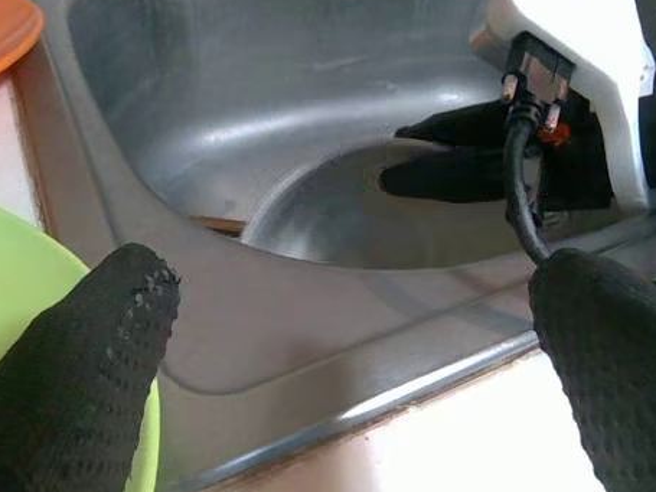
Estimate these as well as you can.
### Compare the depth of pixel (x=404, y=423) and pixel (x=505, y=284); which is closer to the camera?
Pixel (x=404, y=423).

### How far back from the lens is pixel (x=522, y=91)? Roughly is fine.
Roughly 18 cm.

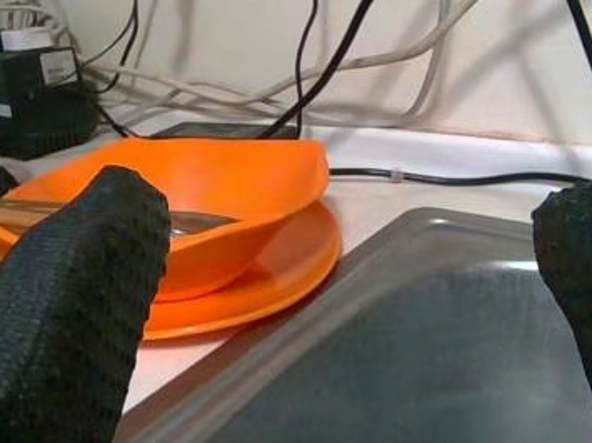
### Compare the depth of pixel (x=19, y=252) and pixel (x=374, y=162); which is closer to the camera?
Pixel (x=19, y=252).

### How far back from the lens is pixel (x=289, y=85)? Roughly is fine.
Roughly 56 cm.

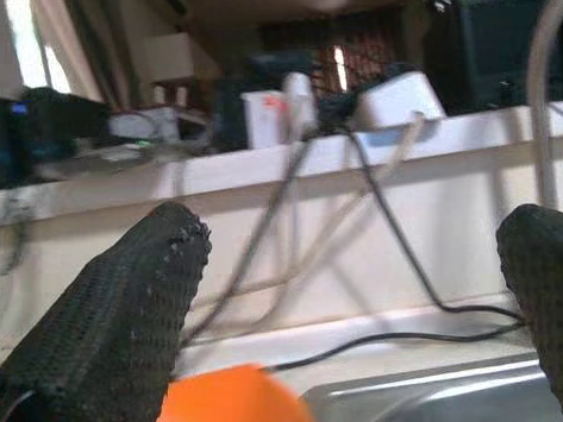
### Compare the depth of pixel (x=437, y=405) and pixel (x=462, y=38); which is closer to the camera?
Pixel (x=437, y=405).

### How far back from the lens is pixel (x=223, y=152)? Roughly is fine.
Roughly 52 cm.

